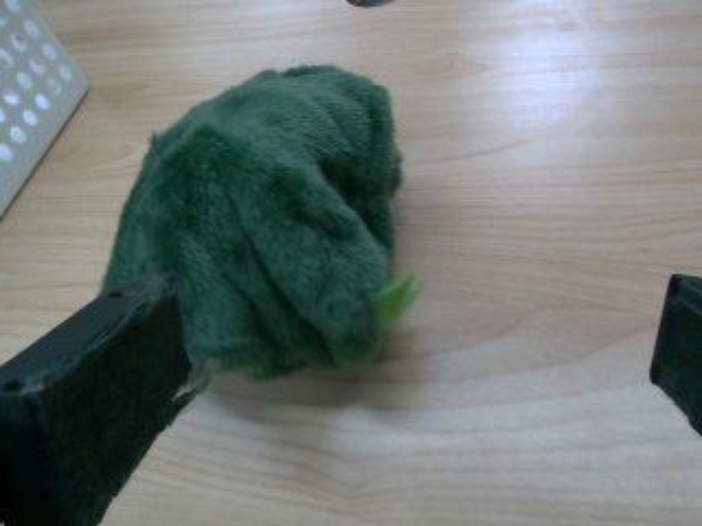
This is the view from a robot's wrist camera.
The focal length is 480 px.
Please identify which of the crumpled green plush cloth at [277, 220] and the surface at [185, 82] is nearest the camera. Closer: the crumpled green plush cloth at [277, 220]
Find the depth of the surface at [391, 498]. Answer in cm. 16.4 cm.
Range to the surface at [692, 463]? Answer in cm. 14.9 cm from the camera.
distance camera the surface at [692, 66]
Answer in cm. Estimated at 24.0 cm.
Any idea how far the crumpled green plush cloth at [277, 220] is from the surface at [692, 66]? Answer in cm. ~24.1 cm
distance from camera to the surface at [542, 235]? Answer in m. Its depth is about 0.206 m.
